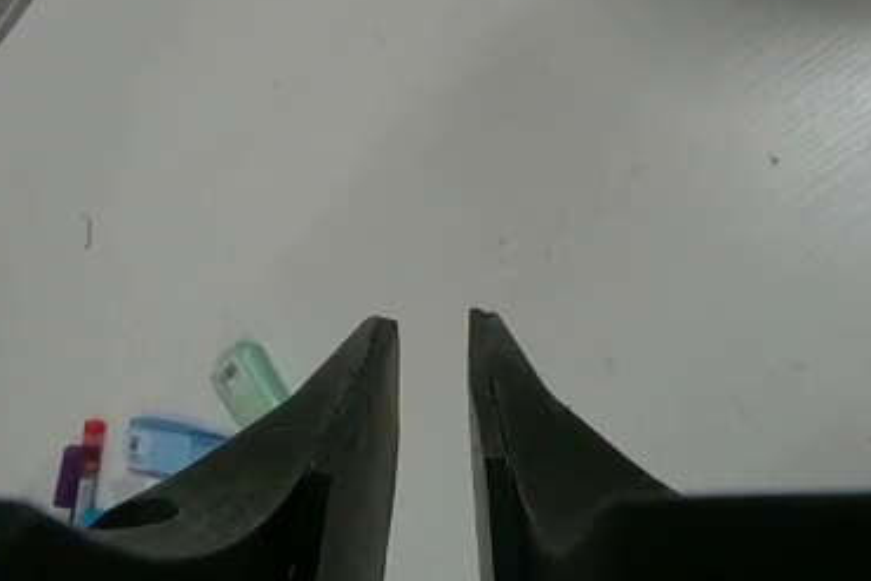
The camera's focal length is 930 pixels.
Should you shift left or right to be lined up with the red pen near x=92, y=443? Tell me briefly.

Left for the red pen near x=92, y=443.

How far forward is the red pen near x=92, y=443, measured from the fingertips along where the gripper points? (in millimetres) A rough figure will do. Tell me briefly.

The red pen near x=92, y=443 is 131 mm ahead.

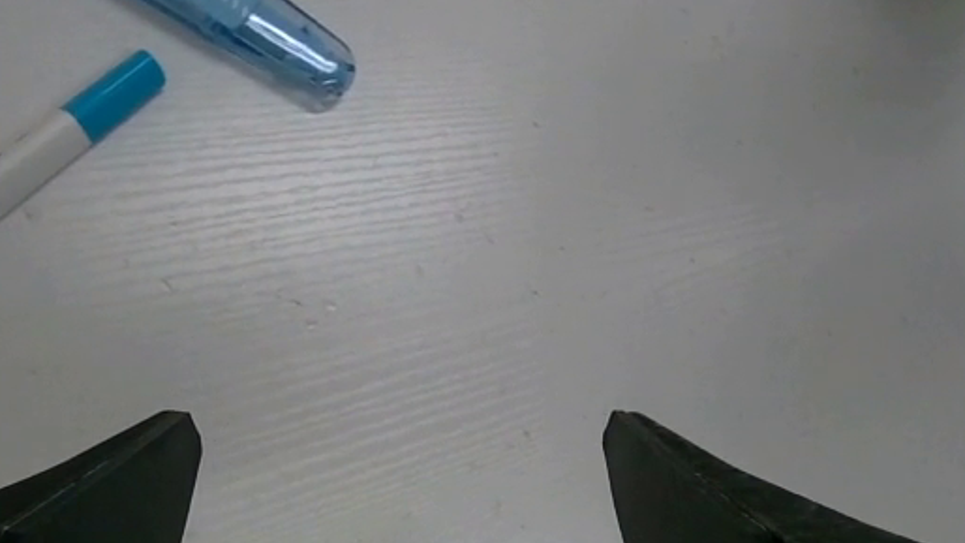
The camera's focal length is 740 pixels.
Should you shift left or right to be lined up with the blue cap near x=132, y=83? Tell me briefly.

Left for the blue cap near x=132, y=83.

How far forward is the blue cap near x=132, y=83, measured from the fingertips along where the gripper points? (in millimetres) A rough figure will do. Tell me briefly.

The blue cap near x=132, y=83 is 113 mm ahead.

